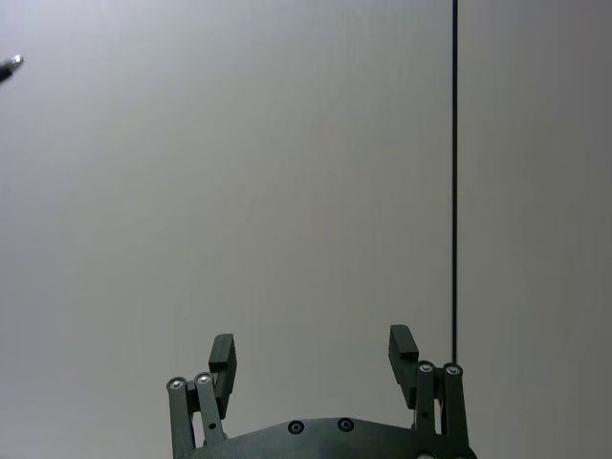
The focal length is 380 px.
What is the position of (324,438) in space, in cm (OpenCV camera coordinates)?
(0.5, 5.5, 9.9)

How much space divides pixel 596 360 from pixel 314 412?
249 millimetres

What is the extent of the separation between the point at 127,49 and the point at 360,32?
295 millimetres

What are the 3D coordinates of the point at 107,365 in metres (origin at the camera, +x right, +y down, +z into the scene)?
(-0.250, 0.173, 0.475)

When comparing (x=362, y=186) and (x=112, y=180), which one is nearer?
(x=362, y=186)

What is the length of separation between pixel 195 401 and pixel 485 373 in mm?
275

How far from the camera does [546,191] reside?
304mm

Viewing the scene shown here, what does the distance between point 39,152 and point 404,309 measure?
1.725ft

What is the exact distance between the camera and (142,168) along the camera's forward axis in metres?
0.455

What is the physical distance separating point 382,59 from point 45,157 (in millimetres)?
465

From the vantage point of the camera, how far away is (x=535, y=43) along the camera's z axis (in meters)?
0.306

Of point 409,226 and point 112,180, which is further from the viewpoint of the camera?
point 112,180

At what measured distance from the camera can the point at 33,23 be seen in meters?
0.520

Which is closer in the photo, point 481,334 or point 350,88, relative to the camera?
point 481,334

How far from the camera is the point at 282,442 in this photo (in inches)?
3.90

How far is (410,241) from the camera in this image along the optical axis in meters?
0.343

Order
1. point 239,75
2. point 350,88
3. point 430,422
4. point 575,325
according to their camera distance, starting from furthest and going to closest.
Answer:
point 239,75
point 350,88
point 575,325
point 430,422

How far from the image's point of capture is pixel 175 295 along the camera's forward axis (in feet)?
1.436

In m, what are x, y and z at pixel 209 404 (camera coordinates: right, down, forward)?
(-0.032, 0.060, 0.128)

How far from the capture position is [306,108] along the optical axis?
0.378m

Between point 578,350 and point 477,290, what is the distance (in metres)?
0.086

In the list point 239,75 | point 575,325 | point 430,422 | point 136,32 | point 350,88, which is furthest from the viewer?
point 136,32

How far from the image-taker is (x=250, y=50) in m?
0.400
